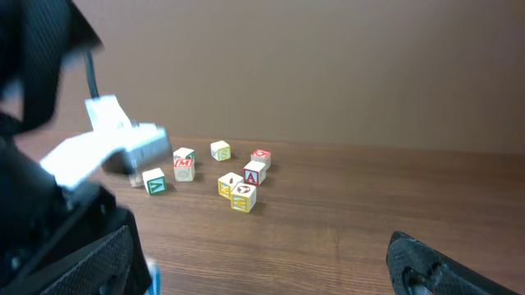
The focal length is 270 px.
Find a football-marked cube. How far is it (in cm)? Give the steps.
Pixel: (230, 179)
Endpoints: (220, 194), (235, 174)
Size in pixels = √((235 - 220)² + (194 - 174)²) = 25 px
Physical size ≈ 4.1 cm
Depth = focal length · physical size / size in pixels = 270 · 4.1 / 25 = 44.3 cm
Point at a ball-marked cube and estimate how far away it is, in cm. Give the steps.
Pixel: (254, 169)
Endpoints: (244, 172), (265, 172)
Size in pixels = 265 - 244 = 21 px
Physical size ≈ 3.8 cm
Depth = focal length · physical size / size in pixels = 270 · 3.8 / 21 = 48.9 cm
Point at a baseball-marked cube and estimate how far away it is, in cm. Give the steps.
Pixel: (184, 164)
Endpoints: (184, 159), (184, 181)
Size in pixels = 181 - 159 = 22 px
Physical size ≈ 4.0 cm
Depth = focal length · physical size / size in pixels = 270 · 4.0 / 22 = 49.1 cm
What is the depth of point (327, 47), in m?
0.541
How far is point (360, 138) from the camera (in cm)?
61.6
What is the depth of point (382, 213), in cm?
39.9
